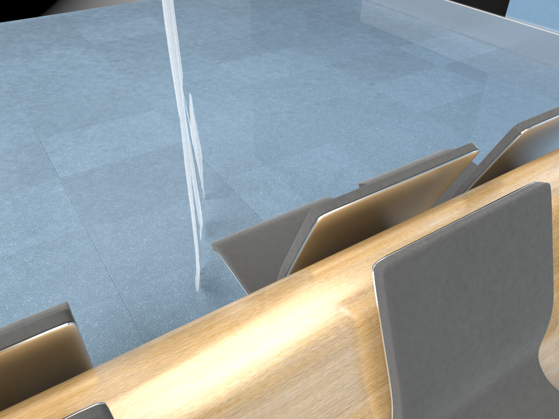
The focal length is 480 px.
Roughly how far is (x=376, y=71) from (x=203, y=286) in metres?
2.52

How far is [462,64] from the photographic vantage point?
12.9 ft

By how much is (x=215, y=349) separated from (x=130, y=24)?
4533mm

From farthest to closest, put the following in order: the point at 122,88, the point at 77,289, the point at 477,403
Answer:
the point at 122,88
the point at 77,289
the point at 477,403

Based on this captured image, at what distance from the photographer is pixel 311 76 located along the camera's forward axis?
12.2 feet

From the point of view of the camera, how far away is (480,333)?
3.32 feet

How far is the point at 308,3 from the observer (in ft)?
17.3

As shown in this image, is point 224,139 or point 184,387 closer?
point 184,387

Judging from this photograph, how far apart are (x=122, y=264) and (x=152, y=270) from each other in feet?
0.47

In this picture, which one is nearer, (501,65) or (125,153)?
(125,153)

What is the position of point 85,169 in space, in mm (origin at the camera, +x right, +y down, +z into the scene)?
(-1073, -223, 2685)

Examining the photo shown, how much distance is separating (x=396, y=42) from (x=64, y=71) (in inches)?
110

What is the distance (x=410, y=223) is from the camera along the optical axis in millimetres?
1109

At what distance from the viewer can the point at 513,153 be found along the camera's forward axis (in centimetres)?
138

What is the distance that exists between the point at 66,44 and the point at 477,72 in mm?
3459

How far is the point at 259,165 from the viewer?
2726 mm

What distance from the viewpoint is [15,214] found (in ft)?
7.78

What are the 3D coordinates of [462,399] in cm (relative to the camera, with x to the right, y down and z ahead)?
(41, 42, 108)

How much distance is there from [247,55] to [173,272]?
2533 millimetres

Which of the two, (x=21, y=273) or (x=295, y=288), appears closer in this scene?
(x=295, y=288)

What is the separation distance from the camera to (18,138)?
2.94 meters

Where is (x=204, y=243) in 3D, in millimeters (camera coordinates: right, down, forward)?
(-343, 154, 2214)

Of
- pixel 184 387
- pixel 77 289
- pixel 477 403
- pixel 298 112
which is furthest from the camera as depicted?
pixel 298 112
